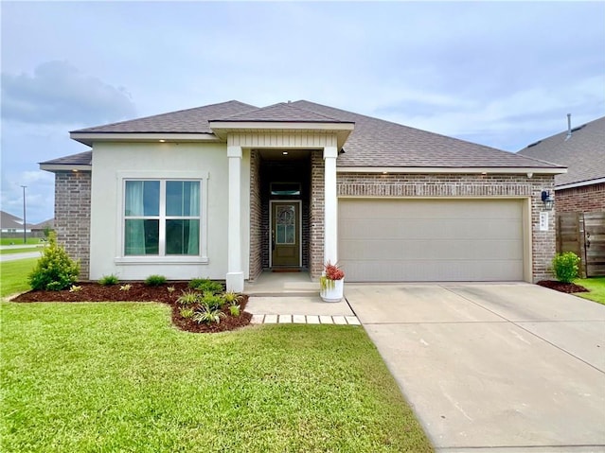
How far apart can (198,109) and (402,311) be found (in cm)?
819

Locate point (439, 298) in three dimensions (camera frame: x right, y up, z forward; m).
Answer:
(3.00, -1.57, 6.27)

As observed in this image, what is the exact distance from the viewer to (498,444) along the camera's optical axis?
7.17 ft

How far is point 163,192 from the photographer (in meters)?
7.28

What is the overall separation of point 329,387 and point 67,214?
7.95 meters

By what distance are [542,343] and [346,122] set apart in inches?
194

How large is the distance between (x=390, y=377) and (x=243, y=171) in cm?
577

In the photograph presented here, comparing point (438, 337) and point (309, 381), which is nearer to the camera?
point (309, 381)

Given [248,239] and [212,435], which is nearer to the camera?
[212,435]

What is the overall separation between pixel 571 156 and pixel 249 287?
14.9 m

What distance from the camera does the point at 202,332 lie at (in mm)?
4241

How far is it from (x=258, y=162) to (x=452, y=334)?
6531mm

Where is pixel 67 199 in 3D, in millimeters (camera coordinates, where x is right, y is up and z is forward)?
(-6010, 705, 7344)

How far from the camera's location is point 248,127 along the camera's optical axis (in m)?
5.97

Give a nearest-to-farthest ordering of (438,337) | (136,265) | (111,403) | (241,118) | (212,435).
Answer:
(212,435)
(111,403)
(438,337)
(241,118)
(136,265)

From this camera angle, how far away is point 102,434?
7.11 ft

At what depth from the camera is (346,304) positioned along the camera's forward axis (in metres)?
5.76

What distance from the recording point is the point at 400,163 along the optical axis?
7.71 meters

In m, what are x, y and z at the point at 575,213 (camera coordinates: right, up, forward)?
(8.00, 0.39, 8.40)

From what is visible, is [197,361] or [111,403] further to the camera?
[197,361]

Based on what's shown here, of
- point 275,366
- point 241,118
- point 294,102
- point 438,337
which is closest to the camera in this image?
point 275,366

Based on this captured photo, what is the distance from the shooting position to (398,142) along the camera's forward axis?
29.8 feet

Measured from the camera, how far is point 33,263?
504 inches
